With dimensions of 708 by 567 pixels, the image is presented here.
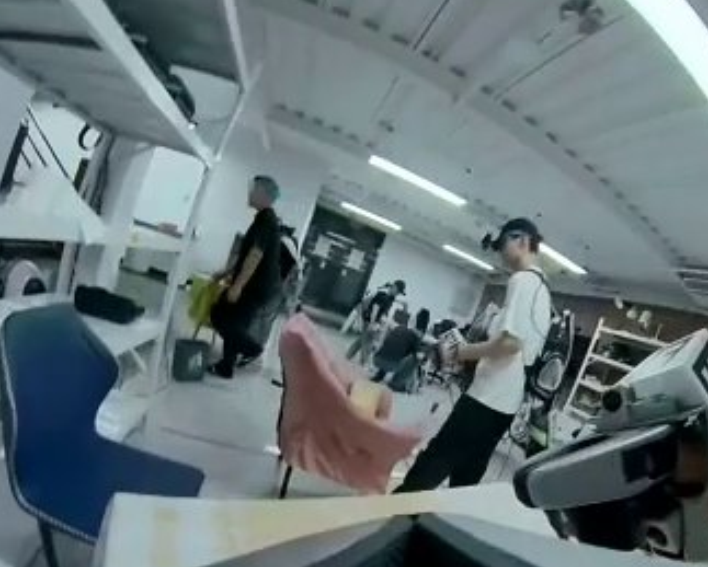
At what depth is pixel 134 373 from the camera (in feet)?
6.527

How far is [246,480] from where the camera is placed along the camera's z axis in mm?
1615

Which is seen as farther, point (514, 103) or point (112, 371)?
point (514, 103)

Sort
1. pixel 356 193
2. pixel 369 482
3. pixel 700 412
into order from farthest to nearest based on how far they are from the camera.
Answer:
pixel 356 193
pixel 369 482
pixel 700 412

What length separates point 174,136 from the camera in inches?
51.30

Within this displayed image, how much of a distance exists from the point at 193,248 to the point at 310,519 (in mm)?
5492

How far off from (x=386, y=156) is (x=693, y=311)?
461.0cm

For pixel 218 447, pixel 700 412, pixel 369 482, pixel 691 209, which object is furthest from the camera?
pixel 691 209

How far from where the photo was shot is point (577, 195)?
125.33 inches

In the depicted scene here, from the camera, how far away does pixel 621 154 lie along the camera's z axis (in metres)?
2.233

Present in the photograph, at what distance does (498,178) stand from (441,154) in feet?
2.424

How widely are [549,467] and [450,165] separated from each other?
4369 mm

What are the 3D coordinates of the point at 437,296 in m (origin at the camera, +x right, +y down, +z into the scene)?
(1.350, 0.192, 5.300)

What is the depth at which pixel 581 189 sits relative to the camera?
2855 mm

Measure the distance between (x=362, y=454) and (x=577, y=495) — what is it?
4.364 feet

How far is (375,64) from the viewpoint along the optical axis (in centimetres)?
277.2

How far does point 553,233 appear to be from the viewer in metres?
4.380

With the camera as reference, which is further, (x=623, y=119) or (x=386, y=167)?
(x=386, y=167)

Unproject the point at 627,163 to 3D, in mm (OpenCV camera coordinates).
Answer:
(2260, -1157, 2268)

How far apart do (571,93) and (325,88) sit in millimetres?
2437

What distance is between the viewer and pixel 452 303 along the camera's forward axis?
17.242 feet

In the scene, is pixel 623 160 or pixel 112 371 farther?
pixel 623 160

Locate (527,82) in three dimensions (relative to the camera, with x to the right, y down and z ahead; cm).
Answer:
(120.4, -155.8, 215.2)
